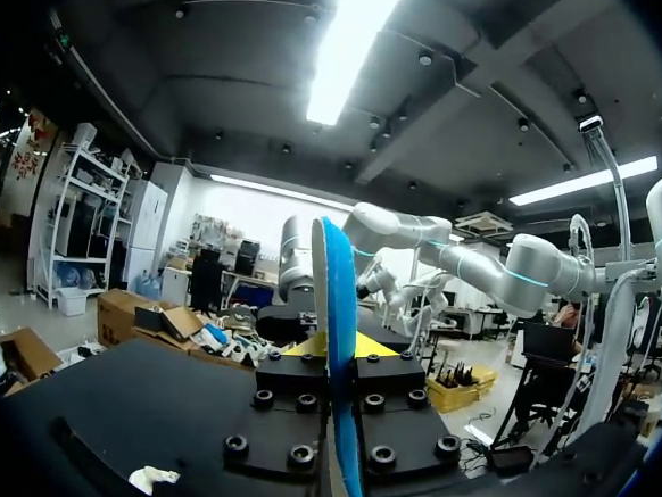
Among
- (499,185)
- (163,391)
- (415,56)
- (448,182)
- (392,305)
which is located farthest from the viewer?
(448,182)

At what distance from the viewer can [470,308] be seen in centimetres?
517.4

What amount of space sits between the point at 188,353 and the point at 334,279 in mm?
1412

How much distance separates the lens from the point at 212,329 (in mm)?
1348

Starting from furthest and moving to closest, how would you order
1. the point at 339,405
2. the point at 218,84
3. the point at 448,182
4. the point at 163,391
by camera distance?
1. the point at 448,182
2. the point at 218,84
3. the point at 163,391
4. the point at 339,405

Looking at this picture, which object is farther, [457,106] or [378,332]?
[457,106]

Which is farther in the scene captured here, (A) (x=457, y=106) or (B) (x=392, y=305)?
(A) (x=457, y=106)

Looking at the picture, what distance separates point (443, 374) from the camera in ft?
6.460

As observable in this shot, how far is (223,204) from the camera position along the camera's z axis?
470.6 centimetres

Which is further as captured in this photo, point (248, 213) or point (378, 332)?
point (248, 213)

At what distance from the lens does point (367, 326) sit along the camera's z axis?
1697mm

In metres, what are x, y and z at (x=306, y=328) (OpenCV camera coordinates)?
(-0.035, 0.113, 0.328)

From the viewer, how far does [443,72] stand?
6.005ft

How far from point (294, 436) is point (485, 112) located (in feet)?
11.380

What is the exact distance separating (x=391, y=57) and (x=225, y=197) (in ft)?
13.580

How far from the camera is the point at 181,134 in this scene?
3965 millimetres

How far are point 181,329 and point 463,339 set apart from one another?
5765 mm

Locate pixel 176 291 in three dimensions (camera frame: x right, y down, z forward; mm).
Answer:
(-2495, 700, 3269)

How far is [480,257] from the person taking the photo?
0.515 m

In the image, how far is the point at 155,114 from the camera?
9.621 ft

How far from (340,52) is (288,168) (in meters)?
3.462

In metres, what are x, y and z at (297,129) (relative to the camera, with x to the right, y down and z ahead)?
(-0.593, -2.041, 3.738)

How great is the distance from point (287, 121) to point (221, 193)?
2.211 meters
